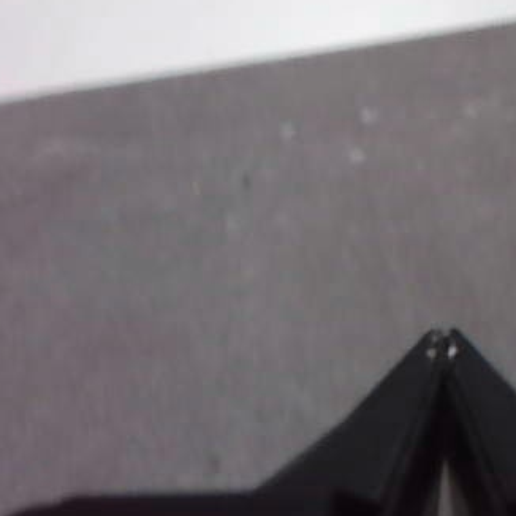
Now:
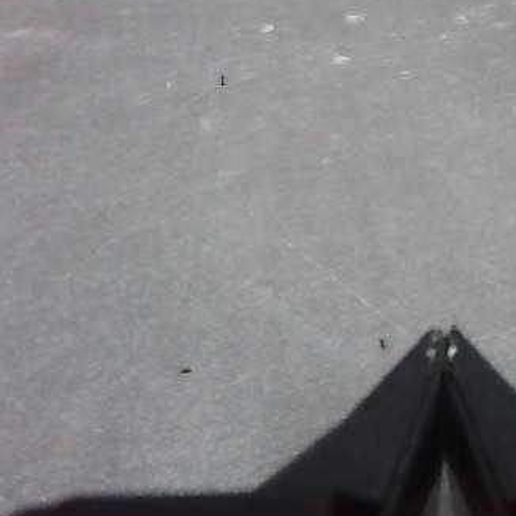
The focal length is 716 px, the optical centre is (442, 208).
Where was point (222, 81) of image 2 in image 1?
[246, 183]
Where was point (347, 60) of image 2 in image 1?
[363, 157]
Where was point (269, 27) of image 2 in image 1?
[290, 130]
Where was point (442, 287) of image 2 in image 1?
hidden
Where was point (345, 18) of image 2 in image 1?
[361, 117]
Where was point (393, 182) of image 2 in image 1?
[409, 271]
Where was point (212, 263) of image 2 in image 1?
[238, 358]
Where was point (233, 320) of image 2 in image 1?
[259, 413]
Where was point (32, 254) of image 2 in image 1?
[68, 356]
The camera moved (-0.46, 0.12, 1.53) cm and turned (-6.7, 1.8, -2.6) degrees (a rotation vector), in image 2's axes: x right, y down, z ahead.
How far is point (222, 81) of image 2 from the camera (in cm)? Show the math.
In image 1: (246, 183)
Lens distortion: small
Without the rotation = (246, 183) rotated by (6.7, -1.8, 2.6) degrees = (222, 88)
Shift in y = 88 − 81 = 7 px, too small to triangulate
Depth by eye ≈ 45.8 cm
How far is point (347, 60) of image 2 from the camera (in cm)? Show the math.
In image 1: (363, 157)
Lens distortion: small
Without the rotation = (363, 157) rotated by (6.7, -1.8, 2.6) degrees = (343, 67)
Shift in y = 67 − 60 = 7 px, too small to triangulate
Depth by eye ≈ 47.6 cm
